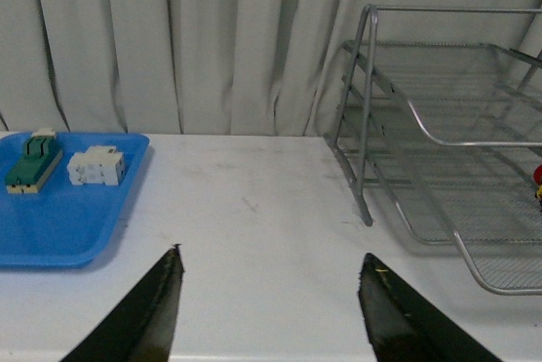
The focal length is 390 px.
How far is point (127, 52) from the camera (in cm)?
65.3
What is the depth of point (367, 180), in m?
0.609
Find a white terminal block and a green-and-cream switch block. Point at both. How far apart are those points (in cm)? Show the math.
White terminal block: pixel (95, 167), depth ≈ 58.6 cm
Green-and-cream switch block: pixel (32, 169), depth ≈ 58.6 cm
Gap in the image plane ≈ 9.5 cm
Depth gap = 58.6 − 58.6 = 0.0 cm
Total distance = √(gap in the image plane² + depth gap²) = √(9.5² + 0.0²) = 9.5 cm
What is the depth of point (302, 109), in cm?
71.8
